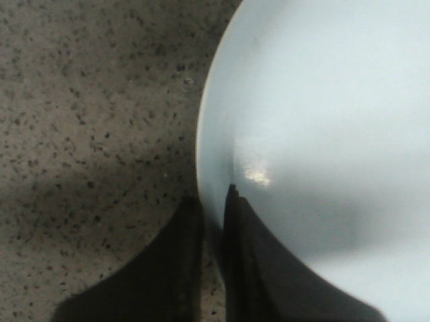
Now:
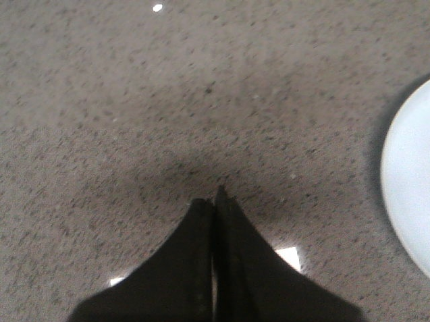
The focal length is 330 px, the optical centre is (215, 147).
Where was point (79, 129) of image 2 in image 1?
out of view
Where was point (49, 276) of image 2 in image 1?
out of view
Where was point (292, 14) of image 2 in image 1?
out of view
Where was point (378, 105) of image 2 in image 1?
out of view
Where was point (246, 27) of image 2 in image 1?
out of view
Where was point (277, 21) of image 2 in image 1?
out of view
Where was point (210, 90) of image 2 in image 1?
out of view
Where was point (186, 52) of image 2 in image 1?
out of view
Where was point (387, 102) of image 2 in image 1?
out of view
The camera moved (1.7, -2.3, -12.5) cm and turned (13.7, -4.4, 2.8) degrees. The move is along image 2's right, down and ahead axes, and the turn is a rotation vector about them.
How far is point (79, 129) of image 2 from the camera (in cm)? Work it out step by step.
In image 1: out of view, so can't triangulate
Depth by eye ~ 26.1 cm
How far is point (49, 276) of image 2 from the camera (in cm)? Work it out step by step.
In image 1: out of view, so can't triangulate
Depth by eye ~ 24.3 cm
